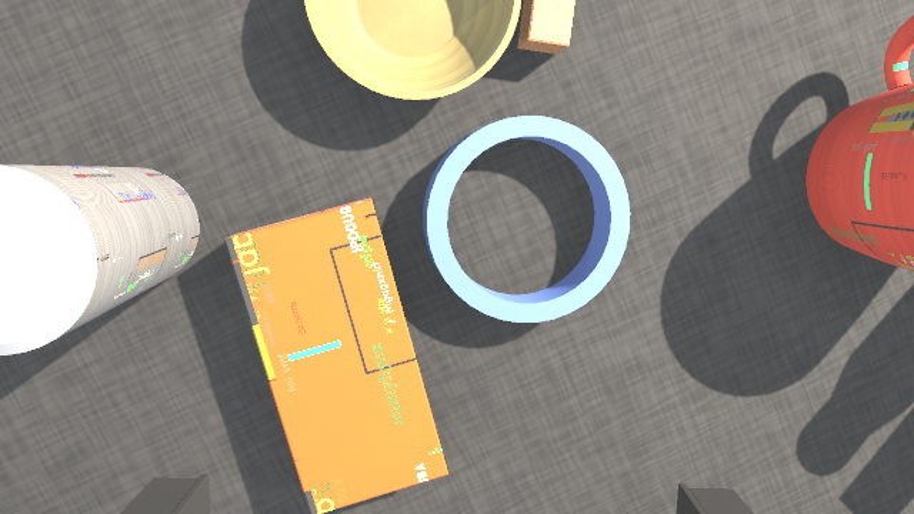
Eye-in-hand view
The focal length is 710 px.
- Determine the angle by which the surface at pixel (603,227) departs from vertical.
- About 1°.
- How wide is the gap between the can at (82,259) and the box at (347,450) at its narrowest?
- About 1.6 centimeters.
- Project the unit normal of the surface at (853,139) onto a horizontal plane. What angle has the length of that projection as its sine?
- About 84°.
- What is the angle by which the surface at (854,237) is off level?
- About 82°.
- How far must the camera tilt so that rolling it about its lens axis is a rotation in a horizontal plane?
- About 10°.
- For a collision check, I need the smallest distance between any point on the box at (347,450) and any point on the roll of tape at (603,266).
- About 1.9 centimeters.
